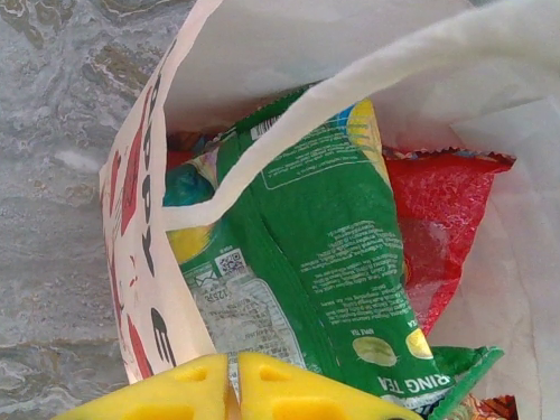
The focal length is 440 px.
If a sheet were pulled sideways across the picture so it covered the red packet at (440,187) before the green packet at (294,277), which side would it come from, right or left? Right.
Pulling a string tight with the red packet at (440,187) as the anchor and the green packet at (294,277) as the far end, which way does it stretch in the image, left or right? Left.
Counting pixel rows from the top of the image, which of the red packet at (440,187) or the green packet at (294,277) has the higher row index? The green packet.
